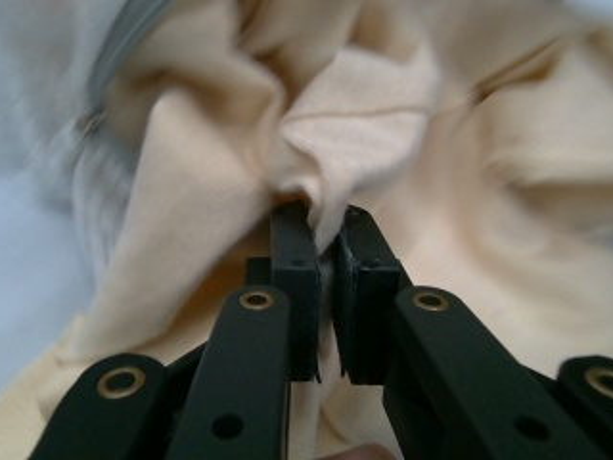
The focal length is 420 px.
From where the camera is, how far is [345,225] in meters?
0.095

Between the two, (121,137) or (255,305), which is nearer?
(255,305)

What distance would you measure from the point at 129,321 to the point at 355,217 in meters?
0.057

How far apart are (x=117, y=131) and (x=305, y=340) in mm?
78

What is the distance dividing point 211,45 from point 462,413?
0.095 meters

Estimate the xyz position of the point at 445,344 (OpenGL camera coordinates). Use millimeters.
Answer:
(22, -18, -67)

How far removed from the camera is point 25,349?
9.7 cm

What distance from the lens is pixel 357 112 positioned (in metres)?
0.100

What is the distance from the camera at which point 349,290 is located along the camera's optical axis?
0.280 feet

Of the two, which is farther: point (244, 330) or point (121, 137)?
point (121, 137)

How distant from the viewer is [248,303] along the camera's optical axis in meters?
0.075

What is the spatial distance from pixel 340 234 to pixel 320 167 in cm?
1.5

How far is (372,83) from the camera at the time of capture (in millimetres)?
104

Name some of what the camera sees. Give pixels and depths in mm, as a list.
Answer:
- fabric (326, 225): 92 mm
- cream cloth (349, 125): 98 mm

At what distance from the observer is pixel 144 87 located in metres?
0.112

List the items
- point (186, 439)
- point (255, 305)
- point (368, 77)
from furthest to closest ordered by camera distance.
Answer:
point (368, 77) → point (255, 305) → point (186, 439)

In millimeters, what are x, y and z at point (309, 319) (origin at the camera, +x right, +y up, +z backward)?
(0, -18, -84)

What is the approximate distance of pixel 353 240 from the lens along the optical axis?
9.0 centimetres
